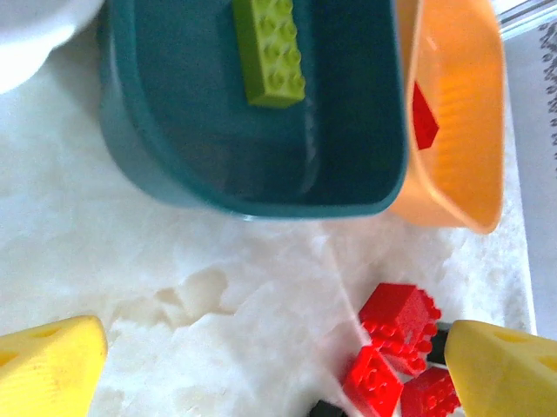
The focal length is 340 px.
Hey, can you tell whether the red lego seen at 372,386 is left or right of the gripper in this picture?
Right.
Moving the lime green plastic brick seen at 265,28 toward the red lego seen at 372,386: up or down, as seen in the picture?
Down.
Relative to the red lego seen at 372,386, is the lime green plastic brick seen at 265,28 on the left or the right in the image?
Left.
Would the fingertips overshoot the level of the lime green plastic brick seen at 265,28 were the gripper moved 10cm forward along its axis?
Nope.
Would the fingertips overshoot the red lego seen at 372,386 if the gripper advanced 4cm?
Nope.
